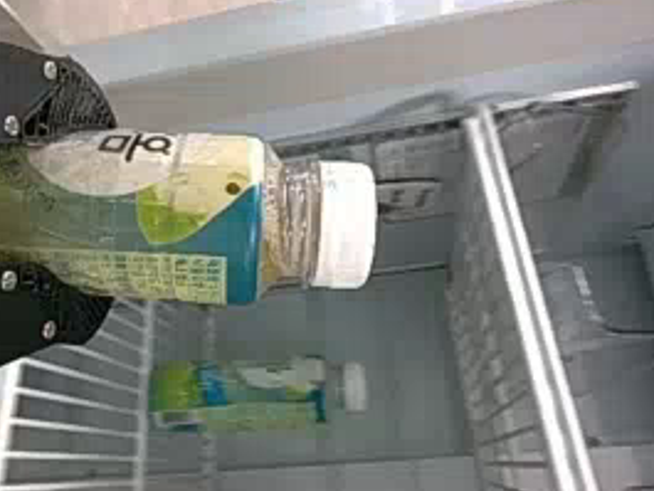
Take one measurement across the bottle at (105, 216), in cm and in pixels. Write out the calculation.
Physical span ≈ 4.7 cm
Edges: (103, 291), (109, 131)
Span in the image = √((109 − 103)² + (291 − 131)²) = 160 px
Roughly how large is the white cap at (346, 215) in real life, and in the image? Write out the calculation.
Physical span ≈ 3.7 cm
Edges: (342, 288), (350, 165)
Span in the image = √((350 − 342)² + (288 − 165)²) = 123 px
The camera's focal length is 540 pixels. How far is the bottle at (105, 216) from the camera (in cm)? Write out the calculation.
Depth = focal length × physical span ÷ span in the image = 540 × 4.7 ÷ 160 = 15.9 cm
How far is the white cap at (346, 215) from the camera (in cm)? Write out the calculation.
Depth = focal length × physical span ÷ span in the image = 540 × 3.7 ÷ 123 = 16.2 cm
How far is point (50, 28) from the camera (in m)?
1.318
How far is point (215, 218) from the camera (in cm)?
14.9
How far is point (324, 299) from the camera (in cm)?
62.9
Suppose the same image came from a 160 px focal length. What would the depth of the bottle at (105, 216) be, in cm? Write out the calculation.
Depth = focal length × physical span ÷ span in the image = 160 × 4.7 ÷ 160 = 4.7 cm
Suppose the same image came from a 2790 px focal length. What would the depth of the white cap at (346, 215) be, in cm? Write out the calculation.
Depth = focal length × physical span ÷ span in the image = 2790 × 3.7 ÷ 123 = 83.9 cm
